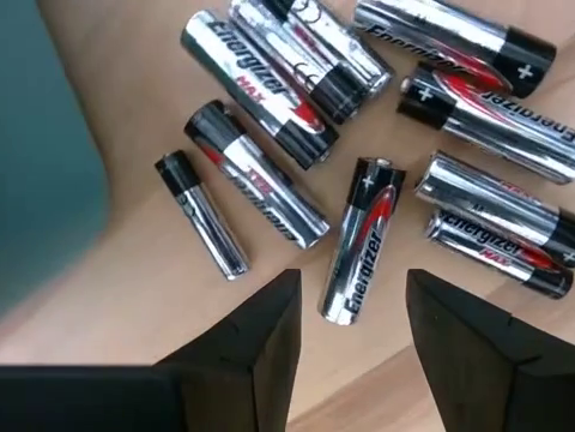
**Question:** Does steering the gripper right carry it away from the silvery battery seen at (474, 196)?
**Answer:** no

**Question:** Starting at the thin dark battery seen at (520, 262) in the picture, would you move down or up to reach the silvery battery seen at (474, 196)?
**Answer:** up

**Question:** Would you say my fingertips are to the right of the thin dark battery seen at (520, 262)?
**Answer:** no

